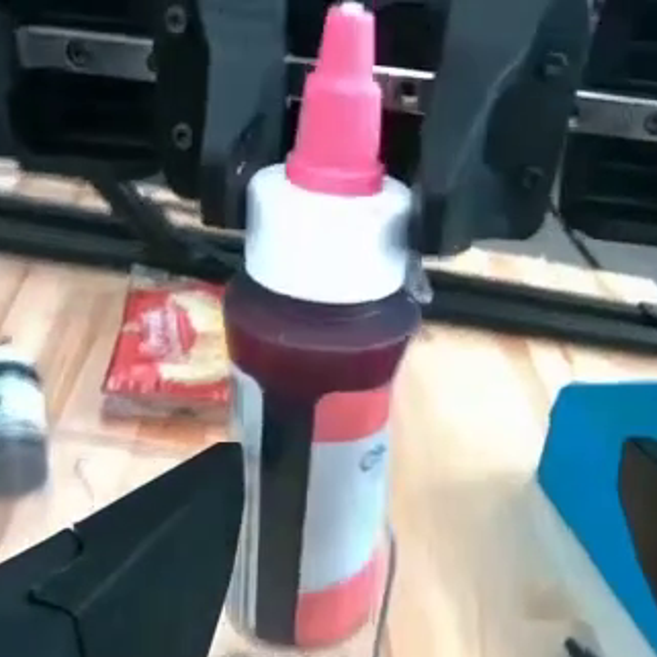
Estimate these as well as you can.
If someone slid the bottle near <322, 316> over to the pink nozzle near <336, 166>, would it travel up or down in the frame? Return JSON.
Answer: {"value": "up"}
Looking at the image, is the pink nozzle near <336, 166> to the left or to the right of the gripper's fingertips? Return JSON.
Answer: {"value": "left"}
Which way do you shift the gripper sideways to widen the gap between it and the bottle near <322, 316>? Return JSON.
Answer: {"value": "right"}
